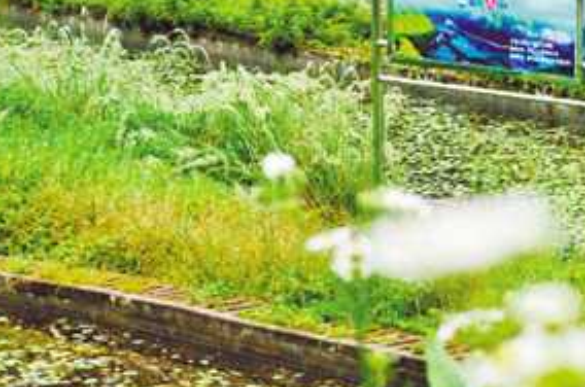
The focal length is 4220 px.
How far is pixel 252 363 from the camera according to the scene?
1689 cm

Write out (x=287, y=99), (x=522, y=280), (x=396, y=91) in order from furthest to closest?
(x=396, y=91) > (x=287, y=99) > (x=522, y=280)

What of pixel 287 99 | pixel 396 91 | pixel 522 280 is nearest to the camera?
pixel 522 280

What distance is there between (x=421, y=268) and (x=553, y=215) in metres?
15.8

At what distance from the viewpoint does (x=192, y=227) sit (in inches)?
741

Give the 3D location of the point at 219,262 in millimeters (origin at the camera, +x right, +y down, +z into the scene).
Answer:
(-317, 299, 18258)

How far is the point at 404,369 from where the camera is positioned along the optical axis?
15.9m

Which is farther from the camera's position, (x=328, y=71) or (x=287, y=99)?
(x=328, y=71)

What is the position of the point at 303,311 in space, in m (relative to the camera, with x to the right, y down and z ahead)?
(0.05, 0.48, 17.15)

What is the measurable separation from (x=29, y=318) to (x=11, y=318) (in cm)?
9

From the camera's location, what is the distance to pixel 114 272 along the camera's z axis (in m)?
18.7

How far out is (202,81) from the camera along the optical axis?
25.3 meters

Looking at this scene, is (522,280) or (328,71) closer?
(522,280)

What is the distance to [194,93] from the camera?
25.6 metres

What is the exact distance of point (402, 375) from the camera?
1579cm

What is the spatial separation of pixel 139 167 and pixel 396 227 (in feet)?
51.6

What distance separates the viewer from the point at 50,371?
16.8 m

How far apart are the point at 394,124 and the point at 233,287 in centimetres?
653

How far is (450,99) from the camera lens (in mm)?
25953

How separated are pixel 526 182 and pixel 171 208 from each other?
316 cm

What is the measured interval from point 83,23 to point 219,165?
9109 millimetres

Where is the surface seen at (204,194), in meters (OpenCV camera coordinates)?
(-0.42, 0.00, 20.02)

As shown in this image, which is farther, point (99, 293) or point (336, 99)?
point (336, 99)
